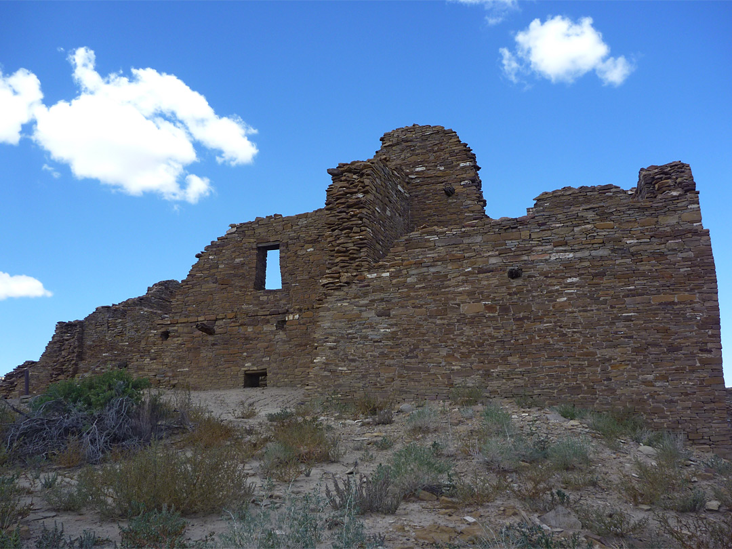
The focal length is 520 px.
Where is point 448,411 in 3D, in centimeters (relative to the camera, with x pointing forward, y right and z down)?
(907, 143, 238)

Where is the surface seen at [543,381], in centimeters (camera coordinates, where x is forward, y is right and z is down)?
(935, 318, 192)

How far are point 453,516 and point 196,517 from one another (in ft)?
8.19

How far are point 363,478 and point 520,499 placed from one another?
5.93 ft

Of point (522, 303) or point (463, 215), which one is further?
point (463, 215)

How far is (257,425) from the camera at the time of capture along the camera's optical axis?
30.3 feet

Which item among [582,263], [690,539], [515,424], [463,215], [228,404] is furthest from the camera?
[463,215]

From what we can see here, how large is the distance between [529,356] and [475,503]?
4.62 meters

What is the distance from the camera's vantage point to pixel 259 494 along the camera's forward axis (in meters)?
5.62

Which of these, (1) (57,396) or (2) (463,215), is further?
(2) (463,215)

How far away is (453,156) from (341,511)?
38.3 ft

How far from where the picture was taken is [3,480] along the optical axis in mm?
5137

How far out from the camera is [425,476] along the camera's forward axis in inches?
233

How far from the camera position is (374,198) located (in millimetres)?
12258

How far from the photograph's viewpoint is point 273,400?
467 inches

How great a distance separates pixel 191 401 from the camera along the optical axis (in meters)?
12.0

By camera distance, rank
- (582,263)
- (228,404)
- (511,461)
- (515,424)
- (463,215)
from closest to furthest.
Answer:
1. (511,461)
2. (515,424)
3. (582,263)
4. (228,404)
5. (463,215)

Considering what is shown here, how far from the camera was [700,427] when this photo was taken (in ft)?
28.0

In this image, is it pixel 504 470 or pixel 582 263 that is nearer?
pixel 504 470

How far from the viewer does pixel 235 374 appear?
13984mm

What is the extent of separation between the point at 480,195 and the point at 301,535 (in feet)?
38.5

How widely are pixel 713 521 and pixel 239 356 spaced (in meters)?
11.4

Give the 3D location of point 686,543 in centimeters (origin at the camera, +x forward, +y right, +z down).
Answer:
(465, 286, 240)
